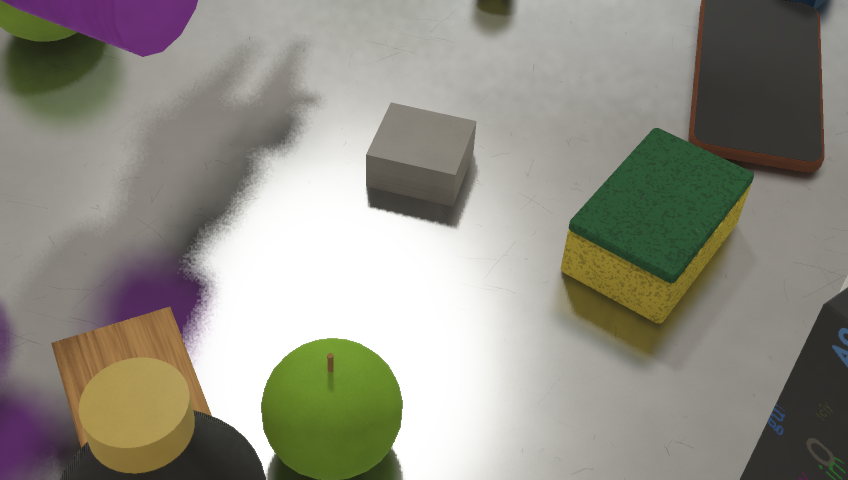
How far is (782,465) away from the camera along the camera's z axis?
391 mm

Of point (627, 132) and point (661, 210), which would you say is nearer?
point (661, 210)

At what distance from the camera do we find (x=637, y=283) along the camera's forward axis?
54.7cm

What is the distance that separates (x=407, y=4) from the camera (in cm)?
73.1

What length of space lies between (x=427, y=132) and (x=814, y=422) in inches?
11.82

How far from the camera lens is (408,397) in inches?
20.58

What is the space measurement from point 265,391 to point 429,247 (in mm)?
146

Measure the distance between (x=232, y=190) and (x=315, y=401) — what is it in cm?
19.0

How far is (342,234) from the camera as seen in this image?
1.938ft

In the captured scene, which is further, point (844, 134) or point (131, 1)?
point (844, 134)

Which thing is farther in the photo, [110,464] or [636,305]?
[636,305]

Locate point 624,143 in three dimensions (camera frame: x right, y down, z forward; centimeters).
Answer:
(11.6, -5.6, 64.8)

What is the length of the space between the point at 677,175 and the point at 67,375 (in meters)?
0.31

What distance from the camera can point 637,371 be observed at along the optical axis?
538 mm

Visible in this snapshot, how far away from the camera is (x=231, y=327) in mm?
546

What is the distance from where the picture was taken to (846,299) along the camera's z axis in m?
0.34

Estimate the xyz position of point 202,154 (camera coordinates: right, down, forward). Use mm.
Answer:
(-124, -48, 628)
